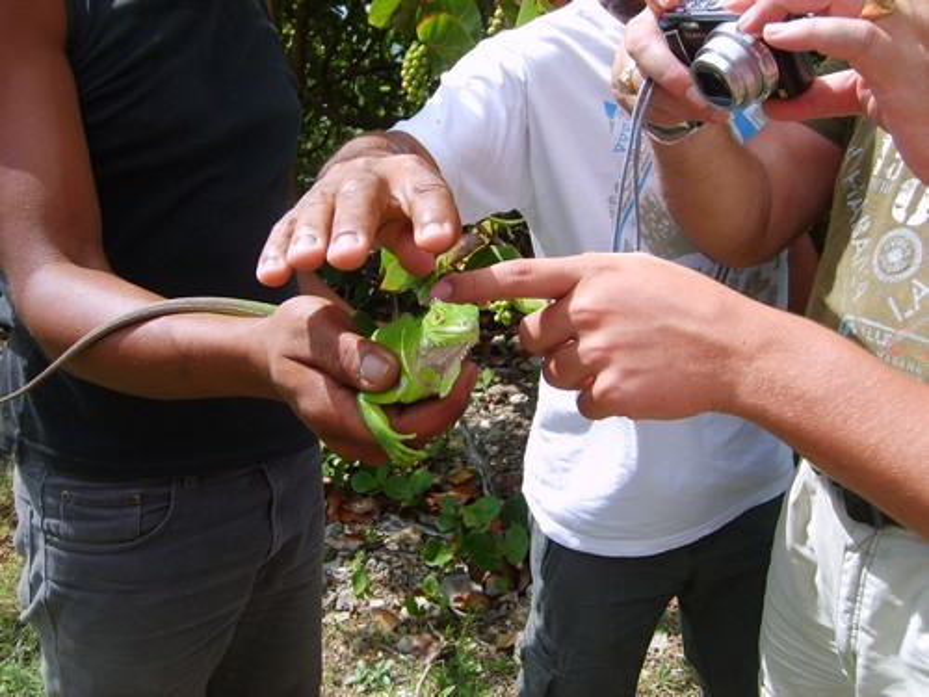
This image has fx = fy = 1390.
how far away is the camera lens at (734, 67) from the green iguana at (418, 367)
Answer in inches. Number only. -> 10
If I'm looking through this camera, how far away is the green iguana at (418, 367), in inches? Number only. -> 33
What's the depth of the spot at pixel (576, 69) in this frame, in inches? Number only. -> 40
